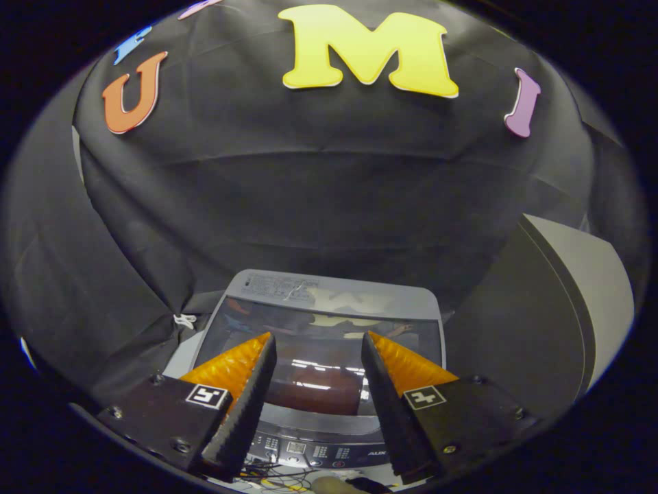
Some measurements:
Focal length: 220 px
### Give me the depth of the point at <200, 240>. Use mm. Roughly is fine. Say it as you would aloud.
Six hundred ninety-seven millimetres.

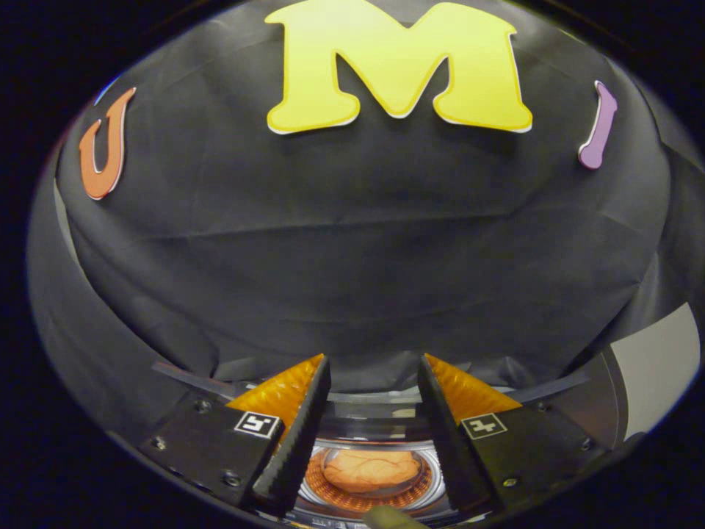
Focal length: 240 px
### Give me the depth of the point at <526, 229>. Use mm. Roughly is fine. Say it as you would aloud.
Three hundred eighty-five millimetres.

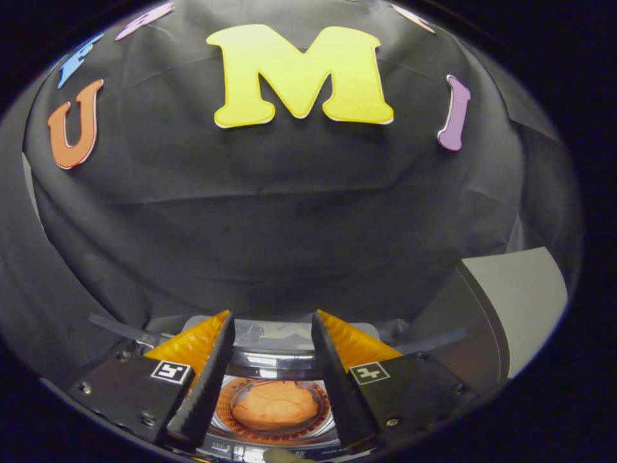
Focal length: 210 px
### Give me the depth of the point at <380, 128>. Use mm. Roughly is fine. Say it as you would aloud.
Three hundred eighty-eight millimetres.

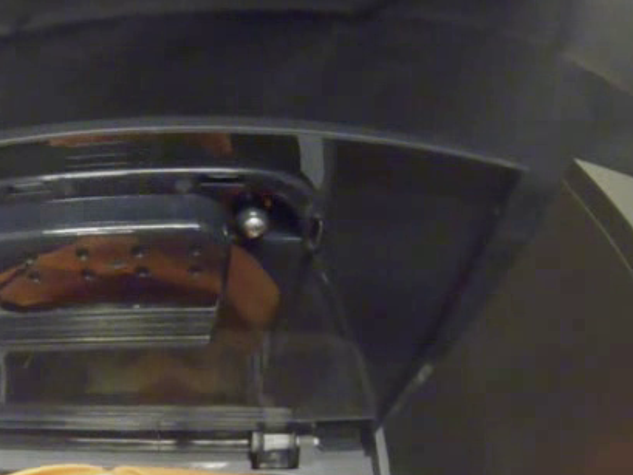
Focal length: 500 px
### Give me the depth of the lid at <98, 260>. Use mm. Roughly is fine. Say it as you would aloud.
One hundred fifty-six millimetres.

